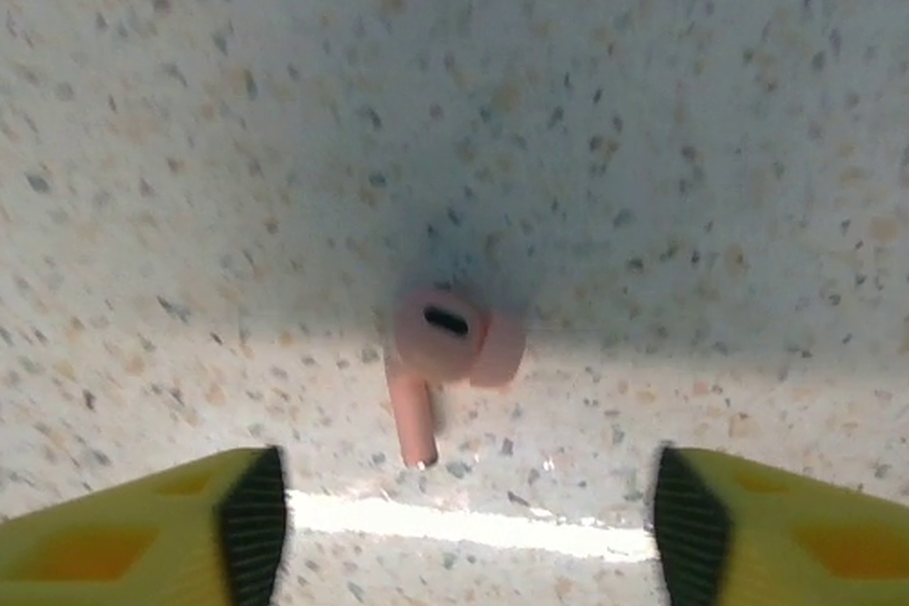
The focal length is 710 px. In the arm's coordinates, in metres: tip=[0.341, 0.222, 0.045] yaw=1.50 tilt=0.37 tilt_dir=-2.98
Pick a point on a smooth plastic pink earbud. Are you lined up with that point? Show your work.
Smooth plastic pink earbud: pixel (449, 340)
Going straight down, the gripper lands at: (483, 396)
Gap right in the image: about -0.005 m
Gap up in the image: about 0.014 m
Image right, in the arm's axes = (cos(yaw), sin(yaw)) = (cos(1.50), sin(1.50)) = (0.071, 0.997)
Image up, in the arm's axes = (-sin(yaw), cos(yaw)) = (-0.997, 0.071)
Move = gap right * image right + gap up * image up = -0.005 * (0.071, 0.997) + 0.014 * (-0.997, 0.071) = (-0.014, -0.004) m
New position = tip + move = (0.341, 0.222) + (-0.014, -0.004) = (0.327, 0.218) m
Distance to move = sqrt((-0.014)^2 + (-0.004)^2) = 0.015 m
Lined up (within 0.02 m)? 0.015 < 0.02, so yes
